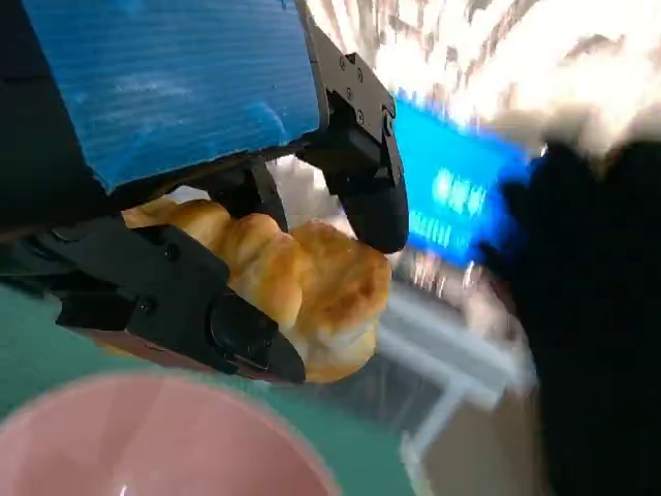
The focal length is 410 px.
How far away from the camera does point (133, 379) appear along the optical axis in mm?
253

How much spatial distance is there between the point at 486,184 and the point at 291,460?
39.98 inches

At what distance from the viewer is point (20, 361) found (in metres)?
0.342

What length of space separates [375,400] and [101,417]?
1177 mm

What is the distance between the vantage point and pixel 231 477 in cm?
28.1

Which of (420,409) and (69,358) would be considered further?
(420,409)

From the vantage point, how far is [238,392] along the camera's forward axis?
45.7 cm

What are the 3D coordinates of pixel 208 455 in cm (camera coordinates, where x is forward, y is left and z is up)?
(28.1, 8.5, -14.3)

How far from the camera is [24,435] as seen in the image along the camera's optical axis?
199 millimetres

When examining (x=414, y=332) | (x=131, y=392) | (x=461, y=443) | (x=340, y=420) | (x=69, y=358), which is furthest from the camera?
(x=461, y=443)

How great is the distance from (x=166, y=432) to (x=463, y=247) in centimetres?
103.0

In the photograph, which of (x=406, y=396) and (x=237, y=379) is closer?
(x=237, y=379)

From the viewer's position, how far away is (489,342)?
104.0 centimetres

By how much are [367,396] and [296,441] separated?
3.561ft

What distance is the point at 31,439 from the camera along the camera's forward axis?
0.203m

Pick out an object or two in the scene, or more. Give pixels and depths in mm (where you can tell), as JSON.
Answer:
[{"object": "bowl", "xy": [155, 440], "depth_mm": 265}, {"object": "bread roll", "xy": [304, 285]}]

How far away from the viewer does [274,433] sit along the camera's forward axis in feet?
0.942

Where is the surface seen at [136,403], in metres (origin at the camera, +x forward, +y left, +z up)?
(0.255, 0.122, -0.097)
